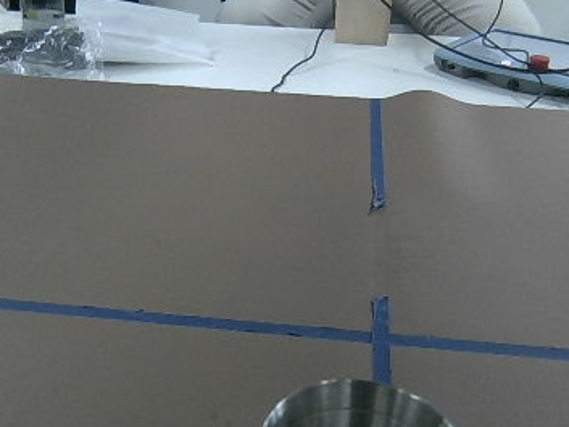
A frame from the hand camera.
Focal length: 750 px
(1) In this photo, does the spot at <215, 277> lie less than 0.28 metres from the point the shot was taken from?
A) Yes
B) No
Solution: B)
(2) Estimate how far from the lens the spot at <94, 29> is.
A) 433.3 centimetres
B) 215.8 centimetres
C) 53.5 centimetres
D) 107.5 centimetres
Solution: D)
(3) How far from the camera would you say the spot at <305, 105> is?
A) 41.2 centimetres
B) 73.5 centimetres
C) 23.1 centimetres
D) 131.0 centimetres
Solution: B)
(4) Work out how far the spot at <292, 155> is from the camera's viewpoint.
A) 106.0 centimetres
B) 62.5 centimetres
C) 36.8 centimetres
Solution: B)
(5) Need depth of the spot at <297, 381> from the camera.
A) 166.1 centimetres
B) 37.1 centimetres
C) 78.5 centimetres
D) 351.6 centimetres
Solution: B)
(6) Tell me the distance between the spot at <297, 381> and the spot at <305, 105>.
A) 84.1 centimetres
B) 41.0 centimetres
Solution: B)
